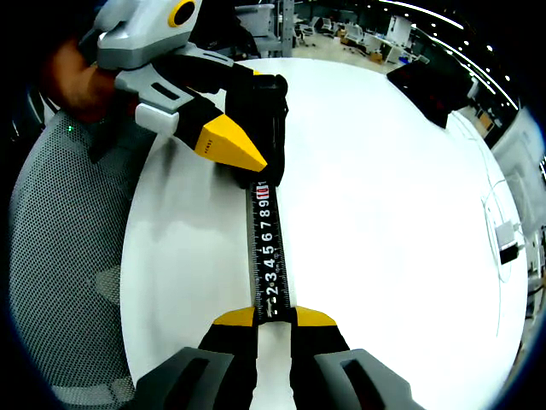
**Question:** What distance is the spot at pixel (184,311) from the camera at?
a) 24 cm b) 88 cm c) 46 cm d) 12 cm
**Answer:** d) 12 cm

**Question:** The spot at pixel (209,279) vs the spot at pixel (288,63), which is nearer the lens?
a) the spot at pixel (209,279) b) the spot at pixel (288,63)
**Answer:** a) the spot at pixel (209,279)

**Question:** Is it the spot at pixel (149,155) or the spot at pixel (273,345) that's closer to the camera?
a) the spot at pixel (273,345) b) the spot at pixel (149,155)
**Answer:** a) the spot at pixel (273,345)

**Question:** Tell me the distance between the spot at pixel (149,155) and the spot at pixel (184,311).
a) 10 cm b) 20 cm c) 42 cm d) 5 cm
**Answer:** b) 20 cm

